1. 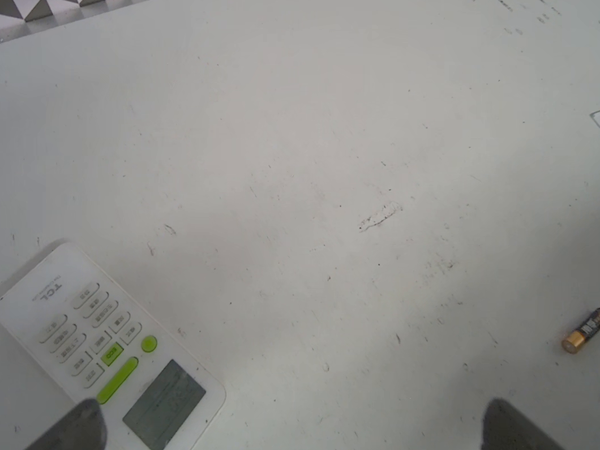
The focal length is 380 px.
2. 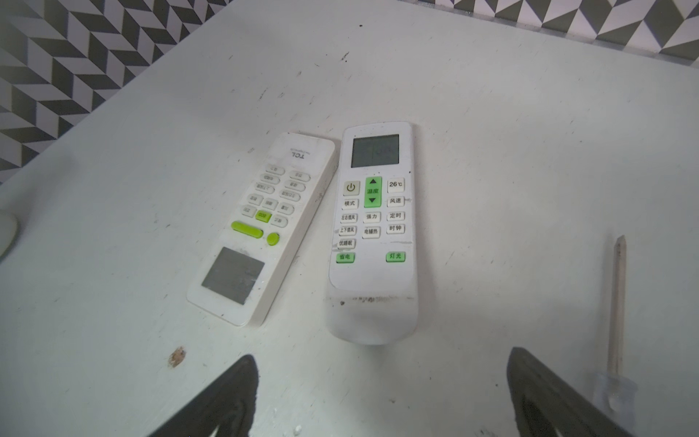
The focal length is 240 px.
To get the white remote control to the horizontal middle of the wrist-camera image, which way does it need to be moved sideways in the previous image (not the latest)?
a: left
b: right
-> b
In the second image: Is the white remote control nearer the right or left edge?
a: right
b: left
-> b
